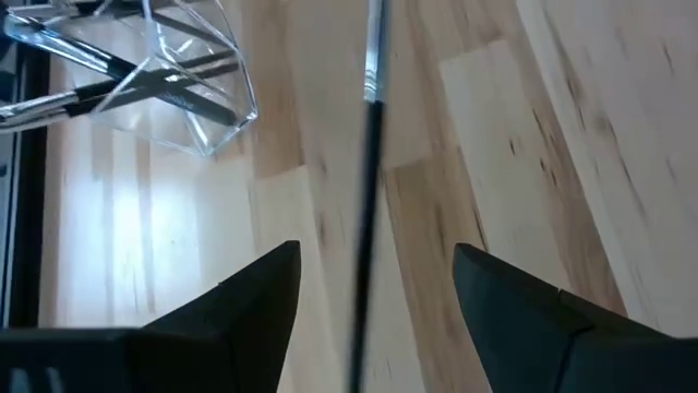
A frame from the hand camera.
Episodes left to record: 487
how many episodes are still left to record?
There are 487 episodes left to record.
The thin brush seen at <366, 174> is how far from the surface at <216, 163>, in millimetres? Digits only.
112
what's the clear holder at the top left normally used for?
It's normally used to hold slim items like brushes or pens.
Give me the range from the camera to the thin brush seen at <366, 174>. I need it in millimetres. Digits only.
194
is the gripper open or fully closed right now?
The gripper is open, with a wide gap between its two fingers.
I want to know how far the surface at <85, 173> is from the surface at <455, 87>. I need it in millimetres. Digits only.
310
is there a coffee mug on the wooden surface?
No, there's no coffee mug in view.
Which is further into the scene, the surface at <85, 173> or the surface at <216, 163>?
surface at <85, 173>
